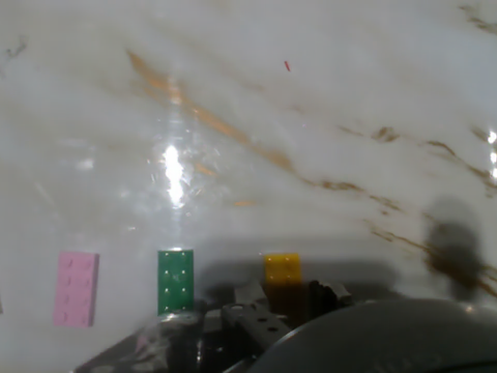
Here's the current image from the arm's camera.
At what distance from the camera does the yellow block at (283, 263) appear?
About 0.218 metres
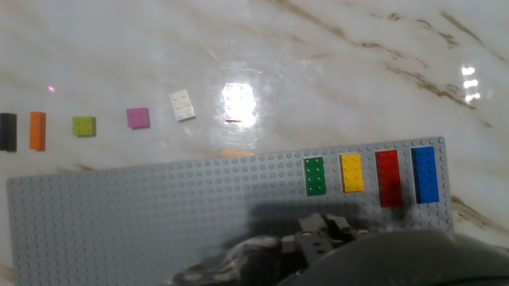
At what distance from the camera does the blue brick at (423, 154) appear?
About 0.315 metres
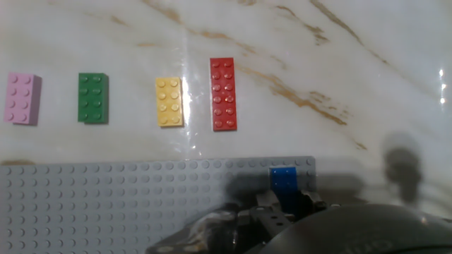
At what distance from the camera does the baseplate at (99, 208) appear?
About 0.209 metres
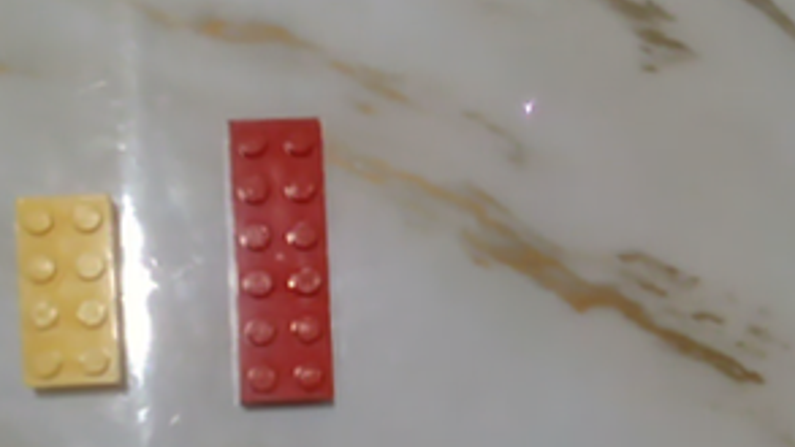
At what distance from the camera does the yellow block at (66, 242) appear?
About 0.207 metres
